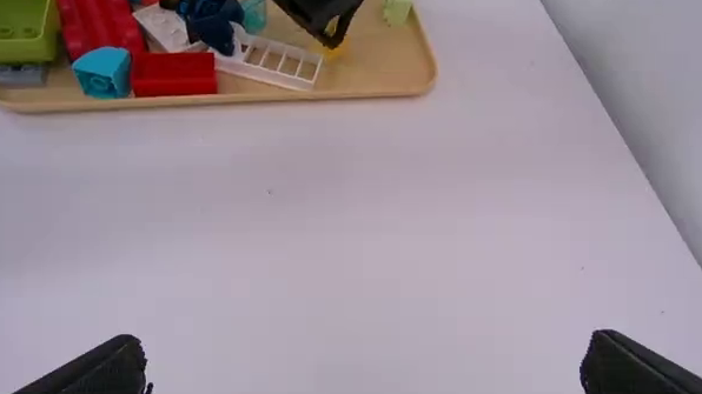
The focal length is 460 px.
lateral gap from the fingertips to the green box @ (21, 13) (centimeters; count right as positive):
-27
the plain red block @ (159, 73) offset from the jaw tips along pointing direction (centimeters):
30
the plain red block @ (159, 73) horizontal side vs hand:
left
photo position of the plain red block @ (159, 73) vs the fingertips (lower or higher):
higher
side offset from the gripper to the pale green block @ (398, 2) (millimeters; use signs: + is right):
32
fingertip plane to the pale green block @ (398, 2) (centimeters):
43
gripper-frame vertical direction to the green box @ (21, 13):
up
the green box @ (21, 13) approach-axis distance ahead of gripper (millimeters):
317
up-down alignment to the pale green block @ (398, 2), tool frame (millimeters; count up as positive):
40
